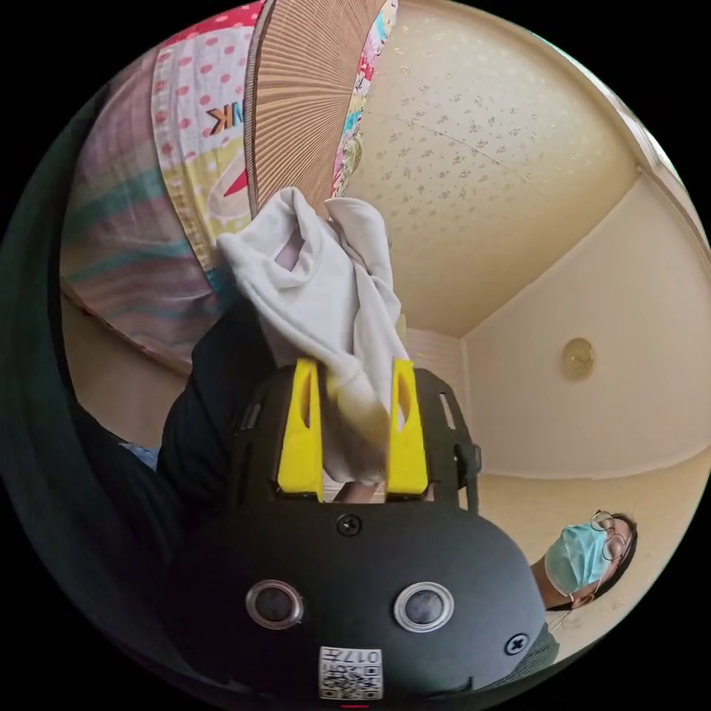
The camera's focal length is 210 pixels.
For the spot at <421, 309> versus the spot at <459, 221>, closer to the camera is the spot at <459, 221>.
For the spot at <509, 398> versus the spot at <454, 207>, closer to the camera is the spot at <454, 207>.
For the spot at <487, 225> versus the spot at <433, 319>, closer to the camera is the spot at <487, 225>.
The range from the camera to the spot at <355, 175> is 1.4 m.
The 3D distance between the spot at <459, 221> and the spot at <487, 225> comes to 0.3 m.
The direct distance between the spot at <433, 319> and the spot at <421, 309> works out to 0.4 m.
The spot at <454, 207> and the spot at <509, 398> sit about 2.4 m from each other.
